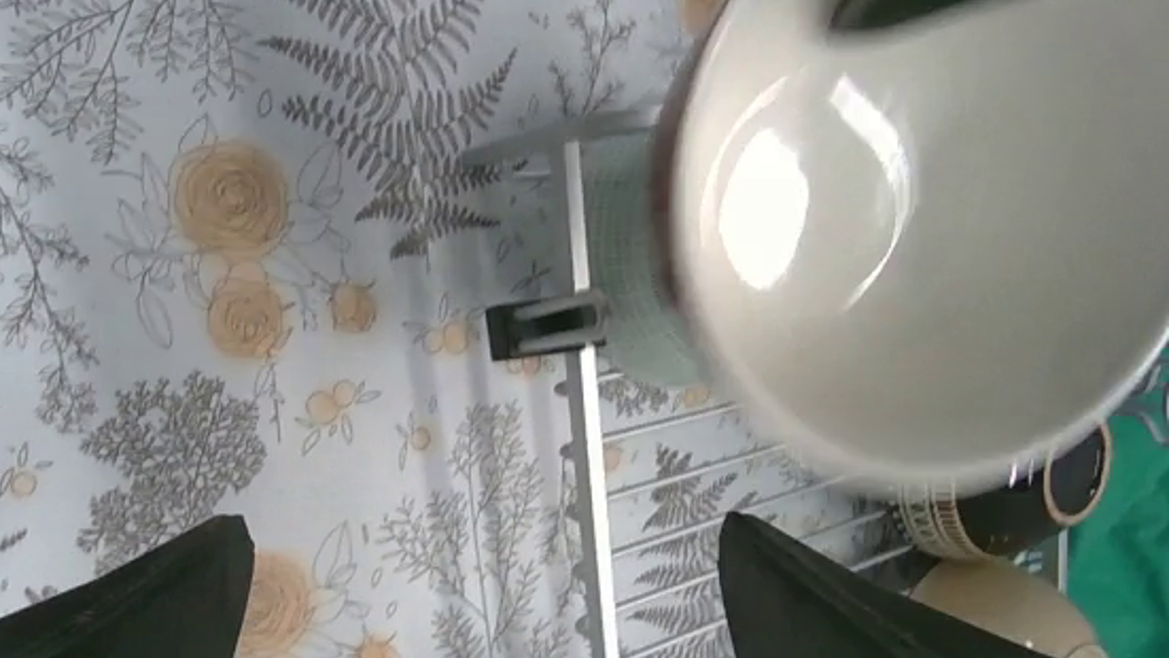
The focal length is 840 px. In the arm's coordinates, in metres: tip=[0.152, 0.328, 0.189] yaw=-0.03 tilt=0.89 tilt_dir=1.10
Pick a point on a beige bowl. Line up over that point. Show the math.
Beige bowl: pixel (996, 597)
Going straight down, the gripper lands at: (262, 439)
Gap right in the image ≈ 0.332 m
Gap up in the image ≈ -0.085 m
Image right, in the arm's axes = (cos(yaw), sin(yaw)) = (cos(-0.03), sin(-0.03)) = (1.000, -0.030)
Image up, in the arm's axes = (-sin(yaw), cos(yaw)) = (0.030, 1.000)
Move = gap right × image right + gap up × image up = 0.332 × (1.000, -0.030) + (-0.085) × (0.030, 1.000) = (0.329, -0.095) m
Goal = tip + move = (0.152, 0.328) + (0.329, -0.095) = (0.481, 0.233) m
Length of the move = √(0.329² + (-0.095)²) = 0.342 m
Lined up already (within 0.02 m)? 0.342 ≥ 0.02, so no
